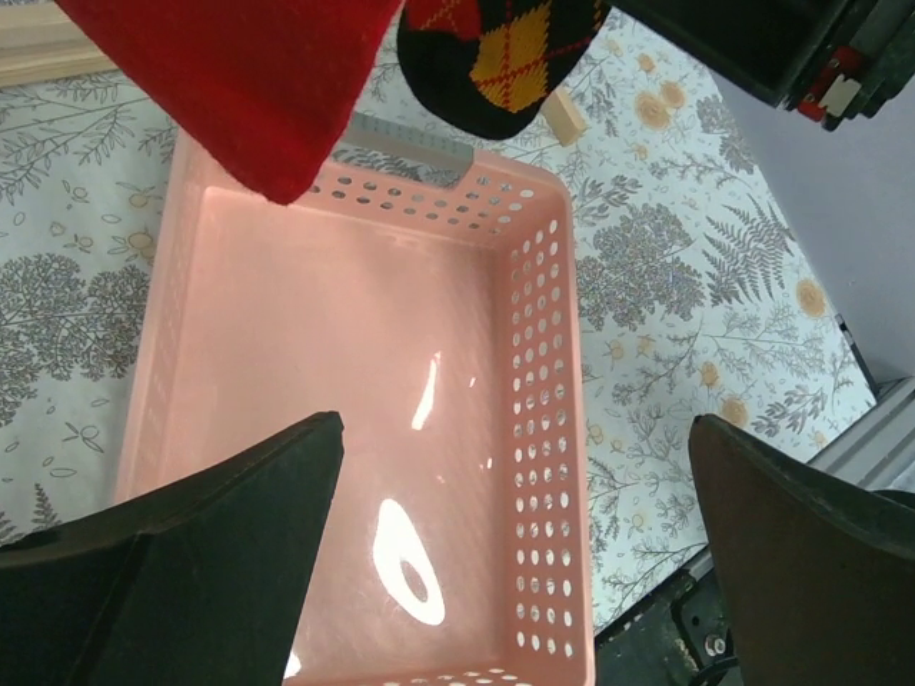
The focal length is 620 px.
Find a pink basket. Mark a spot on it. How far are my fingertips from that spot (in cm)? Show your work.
Where the fingertips would meet: pixel (517, 427), depth ~ 14.9 cm
Pink basket: pixel (373, 303), depth ~ 38.0 cm
Forward = object depth - fingertip depth = 38.0 - 14.9 = 23.1 cm
Right of the fingertips ~ -9.2 cm
Down from the fingertips ~ -4.7 cm
Distance = sqrt(forward**2 + right**2 + down**2) = sqrt(23.1**2 + (-9.2)**2 + (-4.7)**2) = 25.3 cm
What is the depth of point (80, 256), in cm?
31.3
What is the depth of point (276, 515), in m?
0.11
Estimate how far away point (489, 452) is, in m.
0.39
